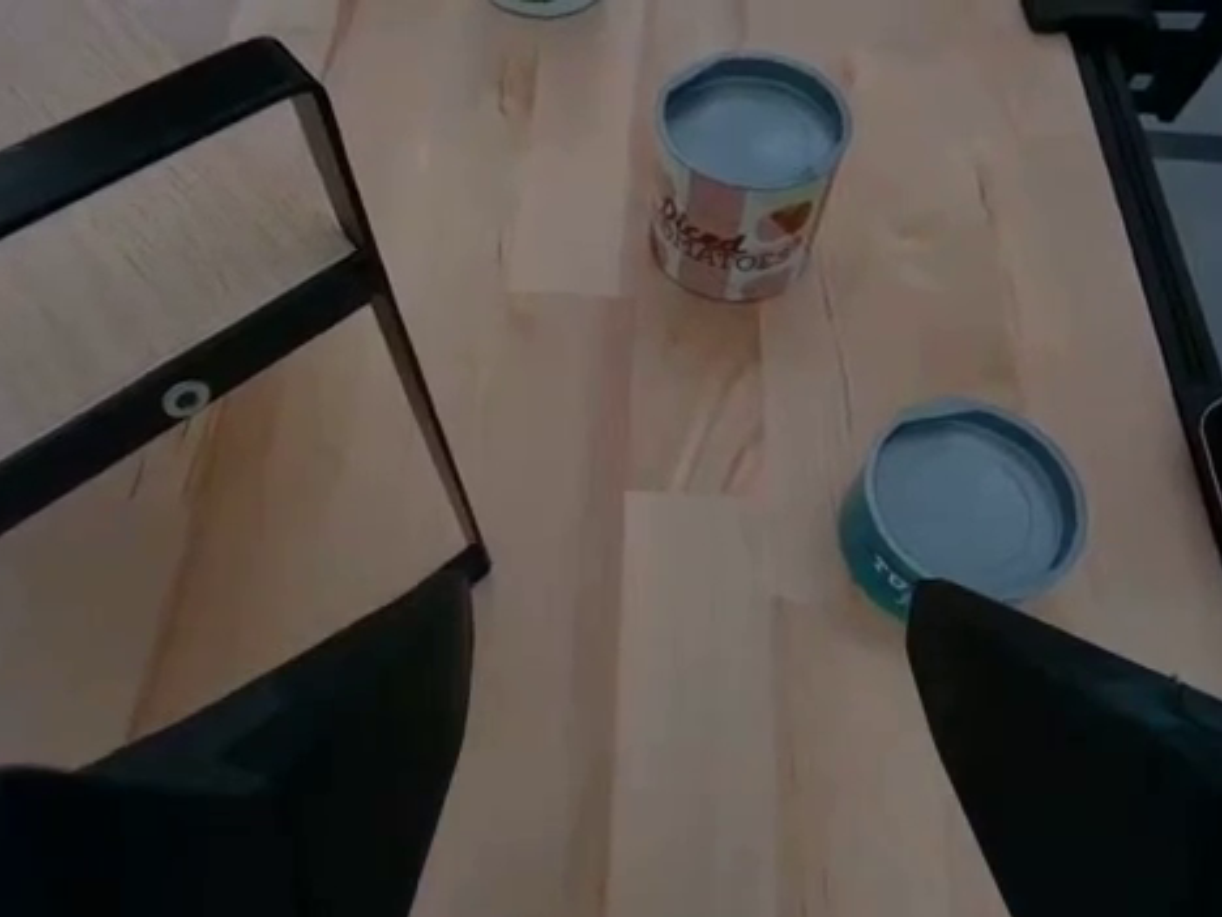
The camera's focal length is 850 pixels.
the tall can located at (750, 113) estimated length:
83 millimetres
the tall can located at (750, 113) width estimate:
55 millimetres
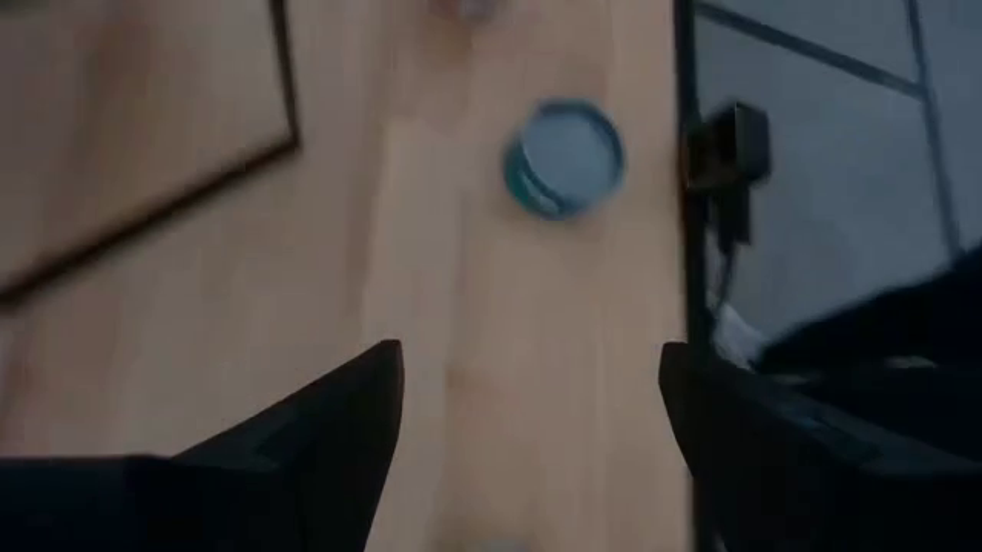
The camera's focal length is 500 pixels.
the short teal can width estimate:
69 millimetres
